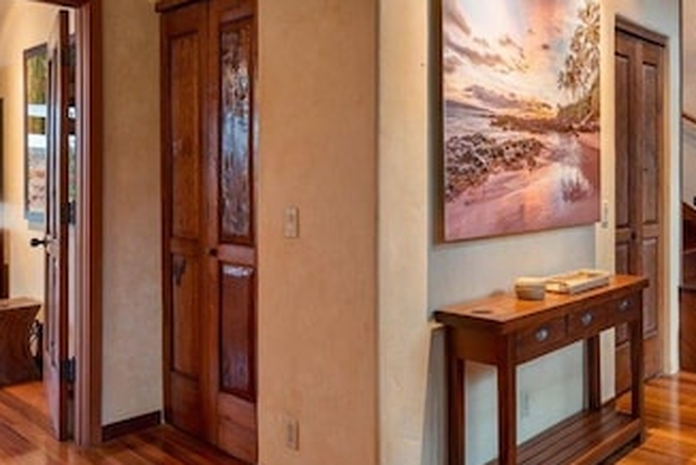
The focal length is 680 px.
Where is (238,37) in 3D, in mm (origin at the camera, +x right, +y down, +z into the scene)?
(-492, -900, 3131)

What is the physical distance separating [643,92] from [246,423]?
9.70ft

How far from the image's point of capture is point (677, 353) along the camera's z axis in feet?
14.3

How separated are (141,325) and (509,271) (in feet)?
6.29

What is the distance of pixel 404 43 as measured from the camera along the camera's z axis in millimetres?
2424

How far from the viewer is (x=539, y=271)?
3.13 m

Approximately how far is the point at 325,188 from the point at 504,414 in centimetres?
105

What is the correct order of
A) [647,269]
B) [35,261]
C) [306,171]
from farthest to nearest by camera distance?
[35,261] > [647,269] > [306,171]

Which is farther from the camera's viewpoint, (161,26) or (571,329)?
(161,26)

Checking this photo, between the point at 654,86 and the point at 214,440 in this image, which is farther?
the point at 654,86

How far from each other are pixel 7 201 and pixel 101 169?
2.22 meters

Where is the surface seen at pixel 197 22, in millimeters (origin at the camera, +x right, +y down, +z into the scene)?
(-728, -1043, 3391)

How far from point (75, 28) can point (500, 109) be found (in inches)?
83.7

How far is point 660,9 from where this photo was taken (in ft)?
13.1

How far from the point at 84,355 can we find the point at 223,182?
108 cm

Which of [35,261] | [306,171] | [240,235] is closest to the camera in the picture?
[306,171]

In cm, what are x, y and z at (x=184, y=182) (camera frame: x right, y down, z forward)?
(-81, -27, 357)

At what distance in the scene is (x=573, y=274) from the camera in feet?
10.5

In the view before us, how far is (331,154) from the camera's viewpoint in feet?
8.35

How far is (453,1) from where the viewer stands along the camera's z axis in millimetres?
2519

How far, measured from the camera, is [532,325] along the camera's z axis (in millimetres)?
2514

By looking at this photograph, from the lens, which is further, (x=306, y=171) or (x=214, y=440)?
(x=214, y=440)

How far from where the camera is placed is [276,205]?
284 cm
